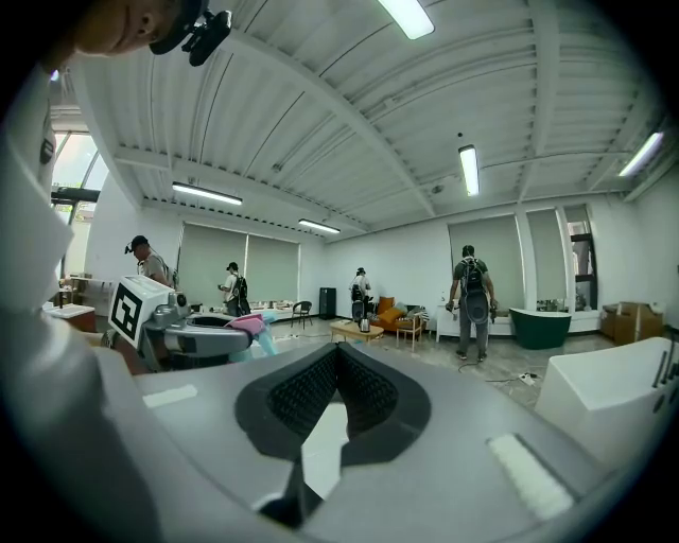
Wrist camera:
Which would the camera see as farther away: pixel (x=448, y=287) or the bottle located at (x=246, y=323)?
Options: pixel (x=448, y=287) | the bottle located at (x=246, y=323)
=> pixel (x=448, y=287)
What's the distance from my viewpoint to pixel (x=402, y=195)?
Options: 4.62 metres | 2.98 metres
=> 2.98 metres
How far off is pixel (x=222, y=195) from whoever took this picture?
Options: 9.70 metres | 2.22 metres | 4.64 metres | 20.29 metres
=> 2.22 metres
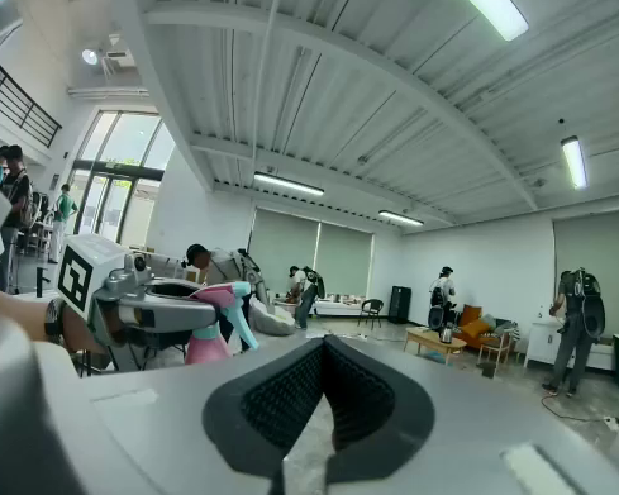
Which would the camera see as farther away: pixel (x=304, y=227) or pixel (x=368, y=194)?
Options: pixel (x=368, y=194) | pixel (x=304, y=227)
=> pixel (x=304, y=227)
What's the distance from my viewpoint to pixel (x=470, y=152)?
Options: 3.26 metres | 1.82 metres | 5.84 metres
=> 1.82 metres
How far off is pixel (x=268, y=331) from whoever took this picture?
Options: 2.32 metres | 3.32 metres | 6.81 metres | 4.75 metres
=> 3.32 metres
